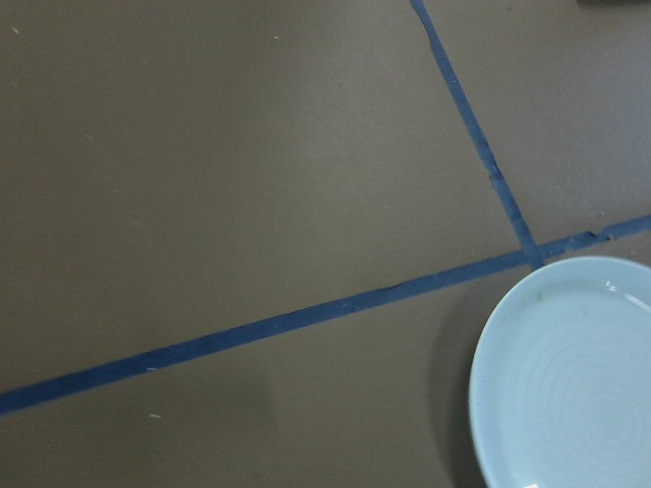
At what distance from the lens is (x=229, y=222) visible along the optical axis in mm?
270

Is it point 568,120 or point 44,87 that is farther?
point 568,120

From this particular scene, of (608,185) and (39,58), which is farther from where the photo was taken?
(608,185)

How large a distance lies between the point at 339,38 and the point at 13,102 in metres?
0.205

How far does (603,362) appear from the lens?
0.280 m

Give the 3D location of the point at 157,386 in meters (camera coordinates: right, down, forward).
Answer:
(-0.084, 0.070, 0.236)

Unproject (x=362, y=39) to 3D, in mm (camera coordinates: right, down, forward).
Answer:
(25, -144, 327)

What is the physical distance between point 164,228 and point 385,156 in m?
0.141

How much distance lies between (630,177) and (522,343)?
0.155m

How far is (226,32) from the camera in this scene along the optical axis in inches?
12.21

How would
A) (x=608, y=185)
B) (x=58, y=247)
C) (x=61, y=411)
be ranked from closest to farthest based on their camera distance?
(x=61, y=411)
(x=58, y=247)
(x=608, y=185)

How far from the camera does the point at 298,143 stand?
29.3cm

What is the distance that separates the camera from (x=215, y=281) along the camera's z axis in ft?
0.846

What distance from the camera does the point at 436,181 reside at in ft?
0.990

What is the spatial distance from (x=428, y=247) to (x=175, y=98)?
7.03 inches

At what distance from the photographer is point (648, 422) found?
0.896ft

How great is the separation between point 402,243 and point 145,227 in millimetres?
147

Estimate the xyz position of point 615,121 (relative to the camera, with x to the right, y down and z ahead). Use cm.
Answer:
(21.1, -9.1, 34.4)

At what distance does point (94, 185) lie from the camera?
10.35 inches

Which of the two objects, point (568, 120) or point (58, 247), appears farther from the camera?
point (568, 120)

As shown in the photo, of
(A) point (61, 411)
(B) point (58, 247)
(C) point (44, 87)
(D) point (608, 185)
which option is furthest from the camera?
(D) point (608, 185)

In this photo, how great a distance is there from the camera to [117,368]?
9.25 inches

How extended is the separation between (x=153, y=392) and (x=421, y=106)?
0.786ft
